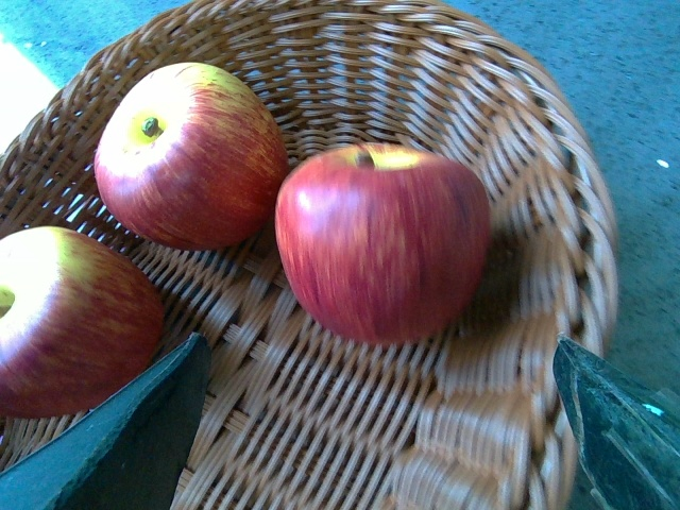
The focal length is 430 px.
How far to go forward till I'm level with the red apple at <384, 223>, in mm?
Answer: 31 mm forward.
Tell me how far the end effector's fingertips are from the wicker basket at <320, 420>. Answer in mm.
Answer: I'd put it at 87 mm.
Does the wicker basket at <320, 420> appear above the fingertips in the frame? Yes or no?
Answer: No.
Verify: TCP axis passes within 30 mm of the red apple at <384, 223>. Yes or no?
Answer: Yes
